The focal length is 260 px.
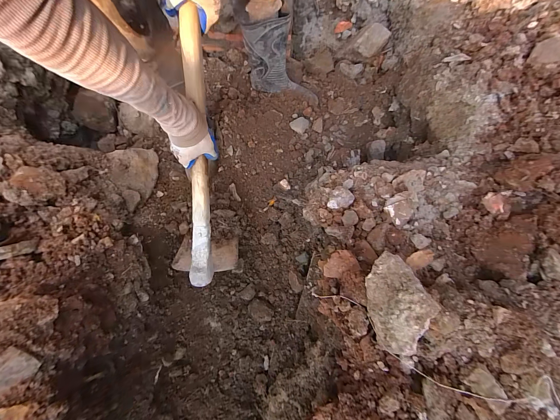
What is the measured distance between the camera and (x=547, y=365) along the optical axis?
364 mm

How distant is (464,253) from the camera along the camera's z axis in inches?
20.72

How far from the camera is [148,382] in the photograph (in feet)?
1.974

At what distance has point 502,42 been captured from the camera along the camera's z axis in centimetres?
79.8

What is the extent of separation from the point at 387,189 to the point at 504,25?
2.504 ft

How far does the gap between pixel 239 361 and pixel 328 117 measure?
0.851 m

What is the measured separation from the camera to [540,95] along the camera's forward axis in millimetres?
700

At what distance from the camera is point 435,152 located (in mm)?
790

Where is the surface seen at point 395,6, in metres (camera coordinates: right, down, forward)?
(0.457, -0.806, 1.014)

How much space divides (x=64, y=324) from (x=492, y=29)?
1403 mm

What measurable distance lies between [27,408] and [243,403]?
40.3 centimetres

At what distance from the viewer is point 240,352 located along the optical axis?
664 millimetres

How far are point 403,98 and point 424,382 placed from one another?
0.920 meters

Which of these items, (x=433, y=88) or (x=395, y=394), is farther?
(x=433, y=88)

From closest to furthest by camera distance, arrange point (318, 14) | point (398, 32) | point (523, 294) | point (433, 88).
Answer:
point (523, 294) < point (433, 88) < point (398, 32) < point (318, 14)

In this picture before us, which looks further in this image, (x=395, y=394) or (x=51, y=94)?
(x=51, y=94)

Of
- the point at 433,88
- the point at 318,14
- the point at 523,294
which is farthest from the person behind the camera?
the point at 318,14

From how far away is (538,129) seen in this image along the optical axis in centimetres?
65.0

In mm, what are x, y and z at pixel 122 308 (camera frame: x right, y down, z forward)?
(-361, 225, 586)

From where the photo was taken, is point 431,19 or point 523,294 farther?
point 431,19

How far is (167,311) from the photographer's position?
68.2 centimetres

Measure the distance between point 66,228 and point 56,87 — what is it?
1.999 feet

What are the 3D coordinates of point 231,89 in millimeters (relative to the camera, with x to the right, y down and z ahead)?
(-186, -464, 987)
